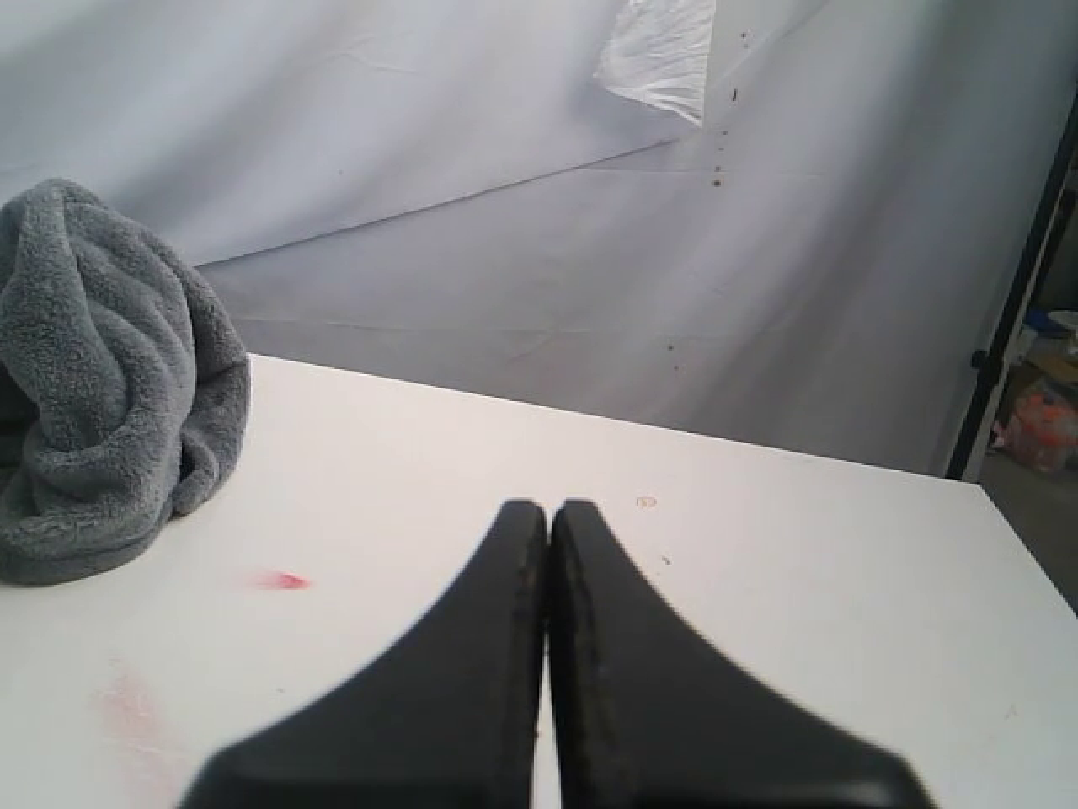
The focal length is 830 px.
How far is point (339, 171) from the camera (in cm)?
117.9
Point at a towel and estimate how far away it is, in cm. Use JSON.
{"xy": [125, 371], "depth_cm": 44.3}
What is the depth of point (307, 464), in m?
0.570
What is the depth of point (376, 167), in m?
1.176
